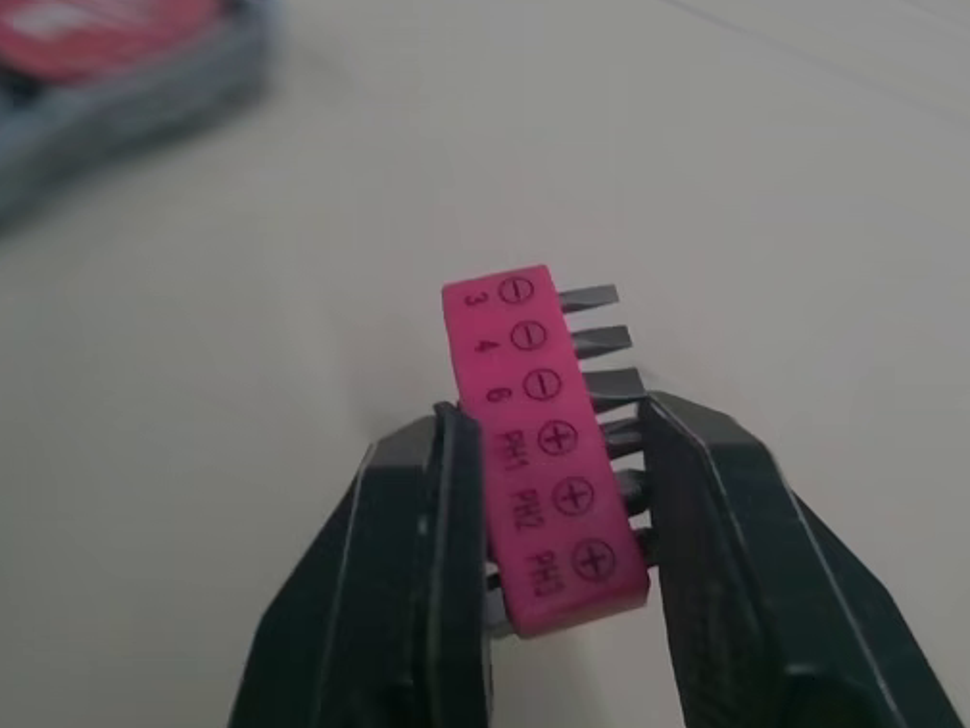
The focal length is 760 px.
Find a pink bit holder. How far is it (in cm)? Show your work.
Location: (534, 458)
Opposite edges: (495, 274), (585, 622)
Size in pixels = sqrt((585 - 495)^2 + (622 - 274)^2) = 359 px
True size ≈ 4.7 cm
Depth = focal length * true size / size in pixels = 760 * 4.7 / 359 = 9.9 cm
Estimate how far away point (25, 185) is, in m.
0.173
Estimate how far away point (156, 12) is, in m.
0.199
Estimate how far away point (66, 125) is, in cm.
17.2
